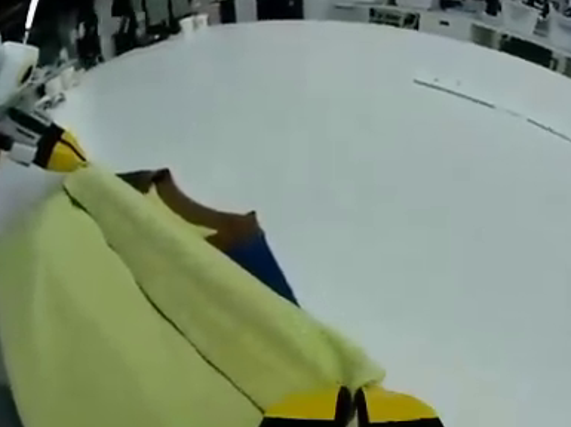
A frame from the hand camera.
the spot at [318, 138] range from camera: 29.0 cm
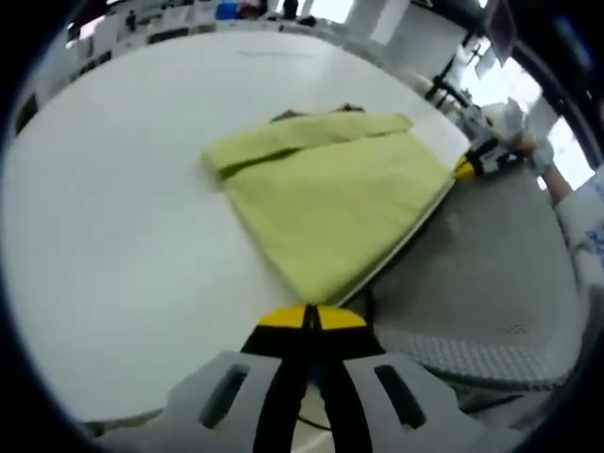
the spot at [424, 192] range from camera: 22.6 cm
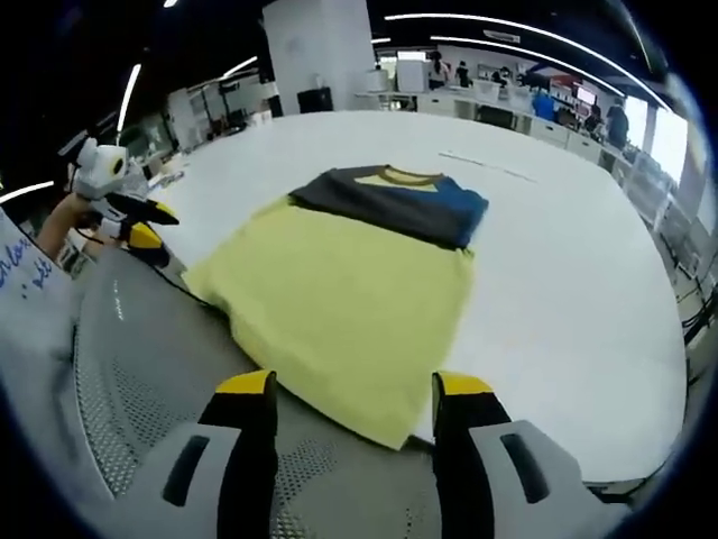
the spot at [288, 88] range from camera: 243.4 cm
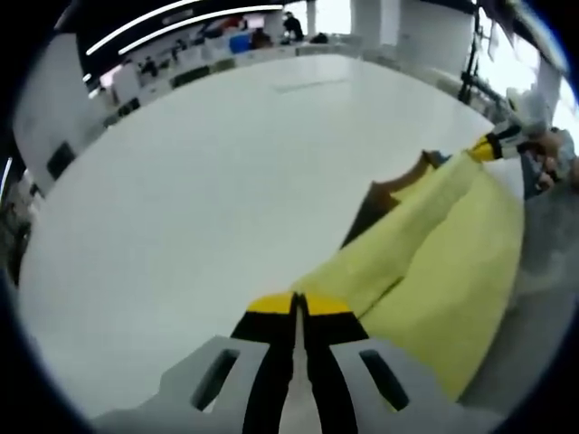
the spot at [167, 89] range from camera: 137.4 cm
